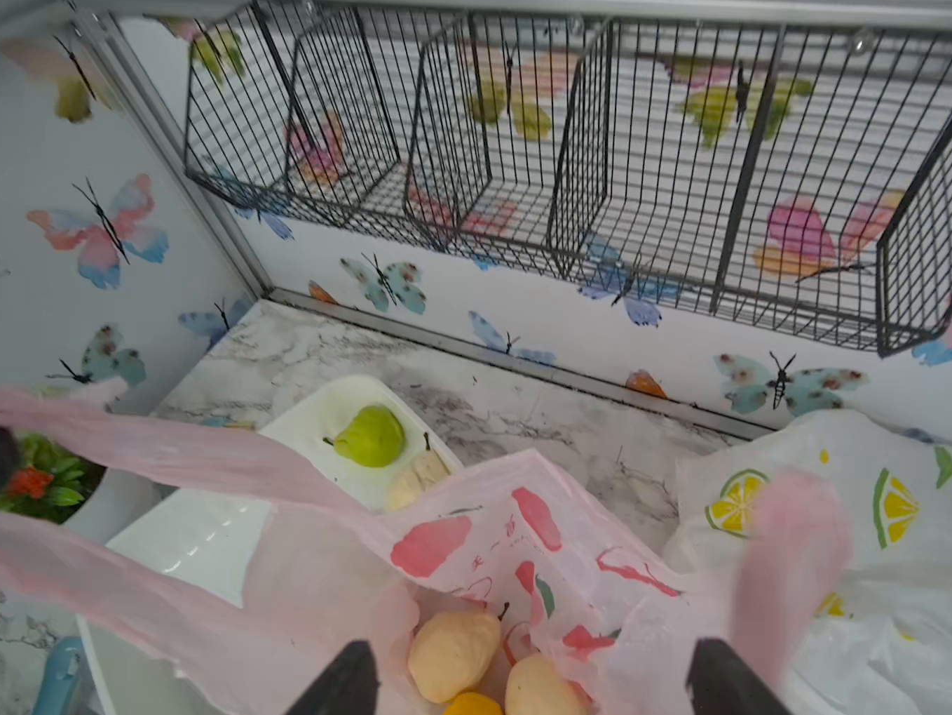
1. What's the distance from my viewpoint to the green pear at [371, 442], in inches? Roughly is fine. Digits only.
22
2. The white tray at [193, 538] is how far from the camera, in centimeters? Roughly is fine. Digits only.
53
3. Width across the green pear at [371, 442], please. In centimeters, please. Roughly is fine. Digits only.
7
